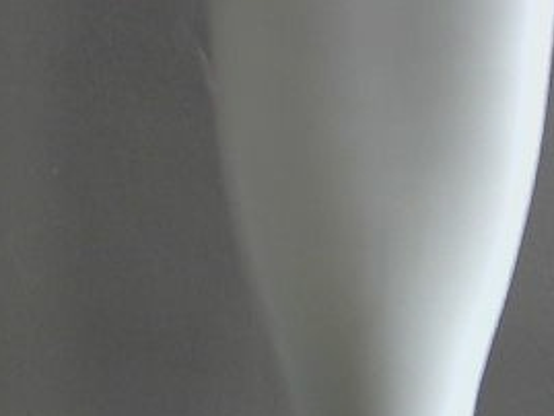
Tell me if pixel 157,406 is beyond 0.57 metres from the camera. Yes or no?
no
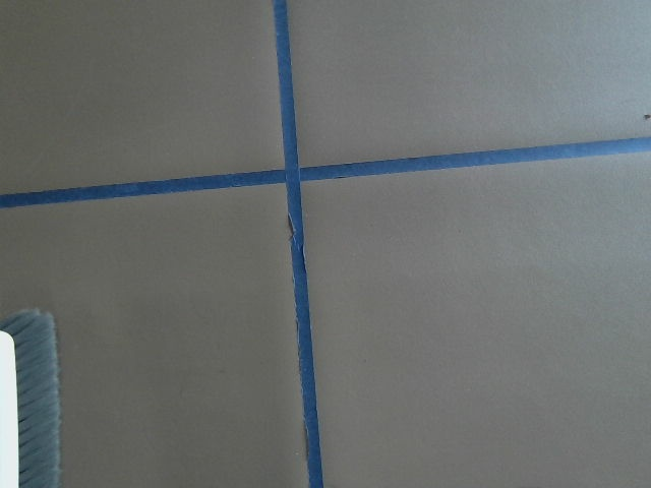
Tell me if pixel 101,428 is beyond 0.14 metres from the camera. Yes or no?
yes
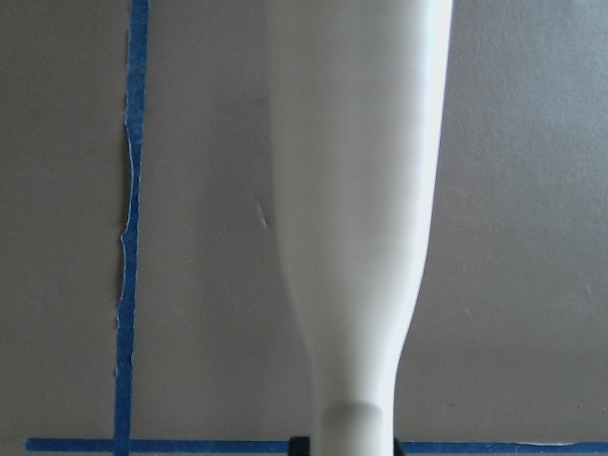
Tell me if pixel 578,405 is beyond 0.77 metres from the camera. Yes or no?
no
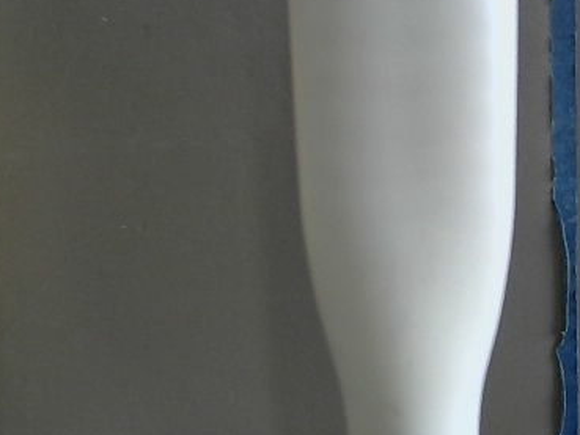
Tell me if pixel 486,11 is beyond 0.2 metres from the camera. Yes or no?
no
